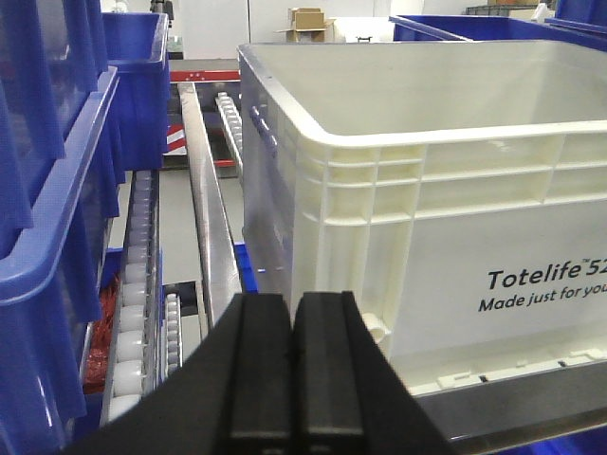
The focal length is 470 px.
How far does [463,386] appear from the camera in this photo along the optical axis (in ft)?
1.191

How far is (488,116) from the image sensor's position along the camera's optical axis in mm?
586

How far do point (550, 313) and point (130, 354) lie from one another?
0.346 m

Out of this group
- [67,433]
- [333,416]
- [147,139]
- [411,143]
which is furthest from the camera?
[147,139]

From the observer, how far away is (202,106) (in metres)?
1.135

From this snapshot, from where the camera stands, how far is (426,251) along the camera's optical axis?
0.294 meters

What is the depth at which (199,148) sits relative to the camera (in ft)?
2.494

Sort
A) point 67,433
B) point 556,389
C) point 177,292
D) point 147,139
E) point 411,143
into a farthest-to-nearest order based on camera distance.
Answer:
point 177,292 → point 147,139 → point 556,389 → point 67,433 → point 411,143

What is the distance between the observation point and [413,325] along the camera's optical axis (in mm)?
329

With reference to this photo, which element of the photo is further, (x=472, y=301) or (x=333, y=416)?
(x=472, y=301)

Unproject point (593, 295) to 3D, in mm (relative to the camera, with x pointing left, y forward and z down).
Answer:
(-231, 365, 69)

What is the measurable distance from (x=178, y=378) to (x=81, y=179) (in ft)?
0.927

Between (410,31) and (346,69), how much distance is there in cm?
70.1

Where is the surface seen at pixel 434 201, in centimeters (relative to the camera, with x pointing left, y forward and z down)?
(-8.2, 27.2, -0.3)

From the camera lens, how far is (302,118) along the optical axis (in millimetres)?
275

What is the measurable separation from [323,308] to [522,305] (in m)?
0.295

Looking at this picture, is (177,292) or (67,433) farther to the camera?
(177,292)

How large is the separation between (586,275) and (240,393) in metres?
0.351

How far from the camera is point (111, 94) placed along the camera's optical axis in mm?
525

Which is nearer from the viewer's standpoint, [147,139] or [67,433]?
[67,433]

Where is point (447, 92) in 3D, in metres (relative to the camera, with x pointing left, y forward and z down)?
(-0.183, 0.559, -0.134)

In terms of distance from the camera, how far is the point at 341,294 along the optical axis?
0.380 feet

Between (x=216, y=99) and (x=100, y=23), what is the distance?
0.557 m
